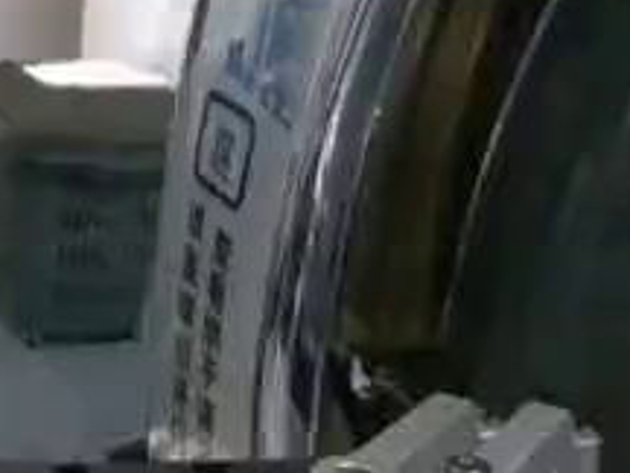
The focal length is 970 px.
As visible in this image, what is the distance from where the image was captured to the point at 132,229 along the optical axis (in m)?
1.511

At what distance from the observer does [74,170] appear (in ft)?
4.662

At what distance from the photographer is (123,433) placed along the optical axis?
133.7 centimetres

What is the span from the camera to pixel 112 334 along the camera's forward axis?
157.5 cm

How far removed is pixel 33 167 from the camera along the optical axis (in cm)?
140.2

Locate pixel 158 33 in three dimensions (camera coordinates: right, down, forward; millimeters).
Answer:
(-279, -364, 1713)

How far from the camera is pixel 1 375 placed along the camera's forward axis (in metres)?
1.429

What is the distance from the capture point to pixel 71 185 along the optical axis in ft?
4.685

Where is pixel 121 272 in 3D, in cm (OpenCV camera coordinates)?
(-31.0, 6.0, 153.4)

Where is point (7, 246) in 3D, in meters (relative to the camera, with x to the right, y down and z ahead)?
(-0.484, 0.020, 1.479)

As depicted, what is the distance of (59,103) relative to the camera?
1.422 m

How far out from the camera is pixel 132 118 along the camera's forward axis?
1.449m
